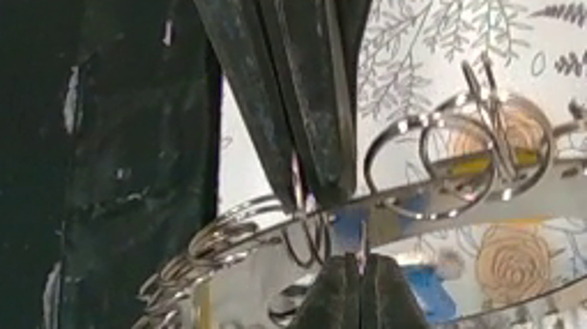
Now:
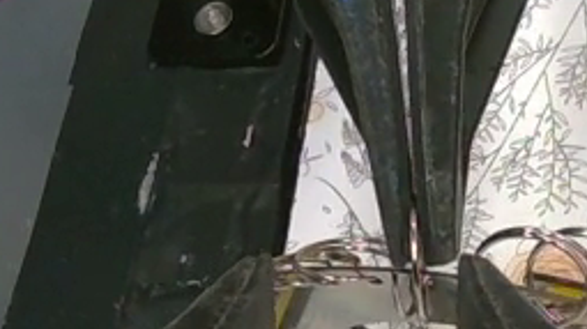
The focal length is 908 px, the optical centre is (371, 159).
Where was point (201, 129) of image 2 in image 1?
[118, 33]
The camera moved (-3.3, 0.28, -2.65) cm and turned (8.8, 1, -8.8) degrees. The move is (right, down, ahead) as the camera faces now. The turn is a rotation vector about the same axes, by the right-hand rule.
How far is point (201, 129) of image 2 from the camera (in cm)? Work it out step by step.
Same point in image 1: (118, 33)
Lens distortion: small
Corrected for the turn = (118, 33) rotated by (-8.8, -1, 8.8) degrees = (116, 134)
Disparity in x = 116 − 201 = -85 px
Pixels from centre = 116 − 371 = -255 px
Depth = (focal length × move right − pixels from centre × move ahead) / disparity = (908 × (-3.3) − (-255) × (-2.65)) / (-85) = (-2996.4 − 675.75) / (-85) = -3672.15 / (-85) = 43.2 cm
